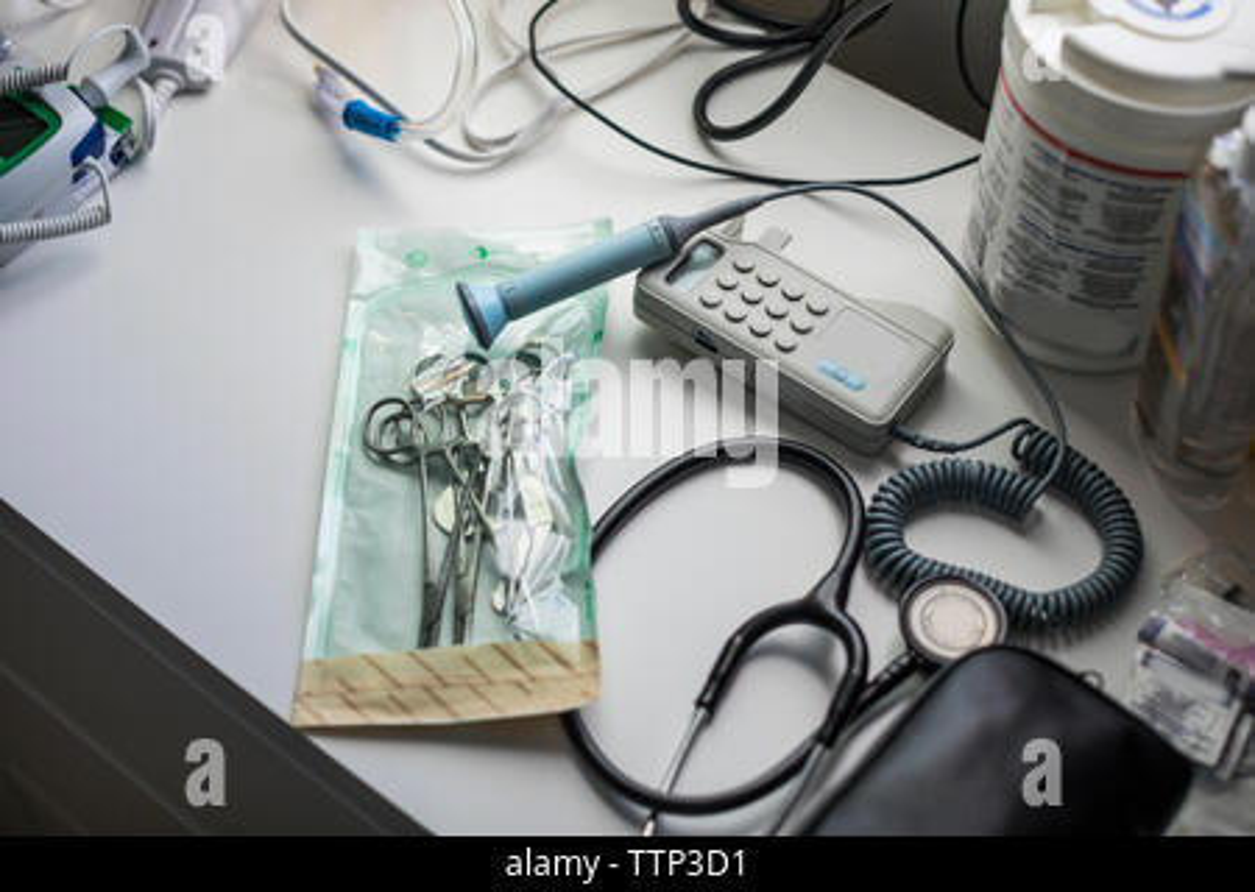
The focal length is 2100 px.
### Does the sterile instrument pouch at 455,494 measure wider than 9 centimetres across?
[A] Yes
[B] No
A

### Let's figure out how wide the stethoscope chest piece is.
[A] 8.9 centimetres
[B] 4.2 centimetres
B

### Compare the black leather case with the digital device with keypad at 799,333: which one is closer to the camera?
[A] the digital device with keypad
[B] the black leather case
B

